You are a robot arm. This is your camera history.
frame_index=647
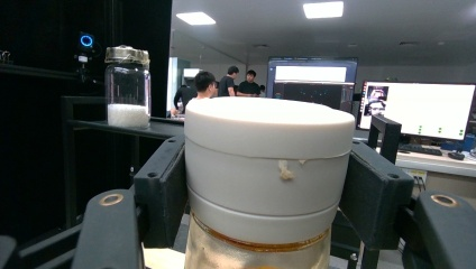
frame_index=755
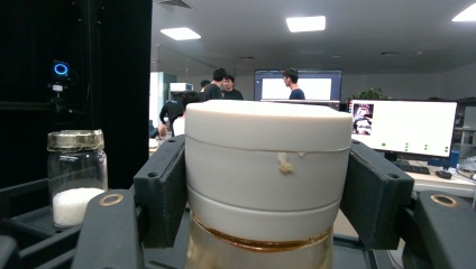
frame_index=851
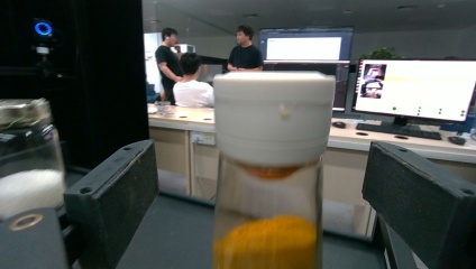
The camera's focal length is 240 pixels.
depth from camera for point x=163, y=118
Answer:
1.71 m
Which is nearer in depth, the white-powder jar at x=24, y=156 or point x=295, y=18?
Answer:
the white-powder jar at x=24, y=156
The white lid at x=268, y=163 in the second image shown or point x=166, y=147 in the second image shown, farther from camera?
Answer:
point x=166, y=147 in the second image shown
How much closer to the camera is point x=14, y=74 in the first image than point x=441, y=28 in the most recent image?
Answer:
3.45 m
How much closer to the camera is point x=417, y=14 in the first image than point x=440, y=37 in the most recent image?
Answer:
1.36 m
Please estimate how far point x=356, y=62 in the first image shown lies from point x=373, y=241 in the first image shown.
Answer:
4.08 m
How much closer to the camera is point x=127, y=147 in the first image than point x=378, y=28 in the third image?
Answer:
3.27 m
